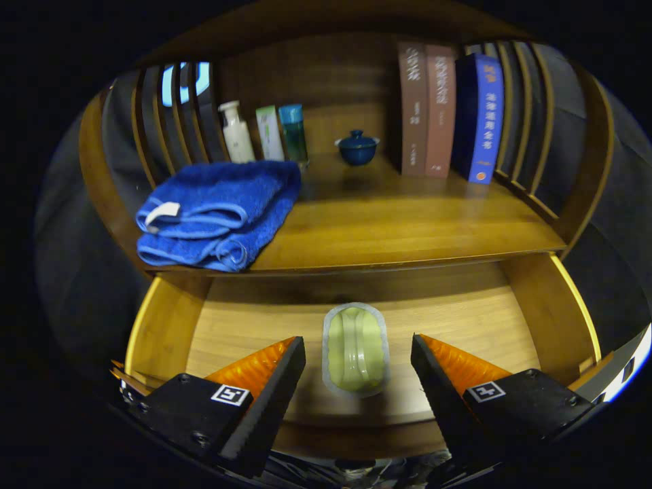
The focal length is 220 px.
Prompt: Estimate how far from the lens the spot at <322, 375> is.
Response: around 20 cm

Prompt: How far apart, point to point, are the spot at <458, 228> and the countertop at <394, 231>?
Response: around 7 cm

Prompt: does the camera sit more than 60 cm from the white bottle
Return a boolean.
Response: false

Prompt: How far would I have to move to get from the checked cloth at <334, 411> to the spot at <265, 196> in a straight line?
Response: no checked cloth in view

Prompt: Does the folded blue towel lie beyond 30 cm of the camera? Return a boolean.
Response: false

